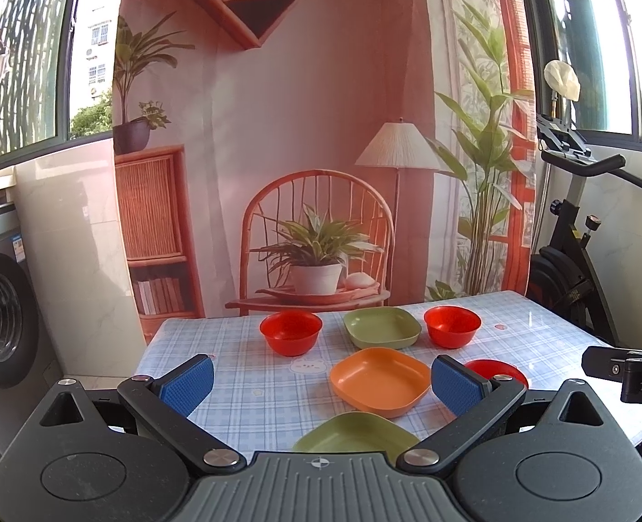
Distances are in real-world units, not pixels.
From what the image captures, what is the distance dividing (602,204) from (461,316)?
2.897 ft

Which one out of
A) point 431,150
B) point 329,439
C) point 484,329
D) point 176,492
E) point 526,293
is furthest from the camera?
point 526,293

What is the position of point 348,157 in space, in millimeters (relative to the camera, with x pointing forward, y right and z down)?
(793, 66, -251)

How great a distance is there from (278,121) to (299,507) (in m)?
0.80

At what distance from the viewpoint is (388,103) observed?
0.76 meters

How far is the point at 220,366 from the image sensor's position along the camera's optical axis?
0.55 m

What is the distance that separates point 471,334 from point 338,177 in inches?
18.74

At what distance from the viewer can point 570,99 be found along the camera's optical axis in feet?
3.30

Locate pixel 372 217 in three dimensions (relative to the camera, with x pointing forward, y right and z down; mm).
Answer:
(853, 131, -112)

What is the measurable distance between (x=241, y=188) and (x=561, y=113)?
55.21 inches

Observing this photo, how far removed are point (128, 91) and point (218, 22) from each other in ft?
0.90

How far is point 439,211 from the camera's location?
87.2 cm

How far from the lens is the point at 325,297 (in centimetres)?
90.2

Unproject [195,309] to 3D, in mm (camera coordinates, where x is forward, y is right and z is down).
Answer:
(860, -336, 129)

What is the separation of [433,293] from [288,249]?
44.1 centimetres

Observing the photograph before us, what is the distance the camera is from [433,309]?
0.64 meters

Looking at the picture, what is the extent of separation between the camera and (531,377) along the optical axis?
466 millimetres

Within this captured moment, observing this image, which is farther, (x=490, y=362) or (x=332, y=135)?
(x=332, y=135)

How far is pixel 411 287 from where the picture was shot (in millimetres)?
939

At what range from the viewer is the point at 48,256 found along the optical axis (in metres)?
1.01

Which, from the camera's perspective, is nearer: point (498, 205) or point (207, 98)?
point (207, 98)

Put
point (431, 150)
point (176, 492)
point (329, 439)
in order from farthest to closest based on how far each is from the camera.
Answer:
1. point (431, 150)
2. point (329, 439)
3. point (176, 492)

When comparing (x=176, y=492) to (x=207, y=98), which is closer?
(x=176, y=492)
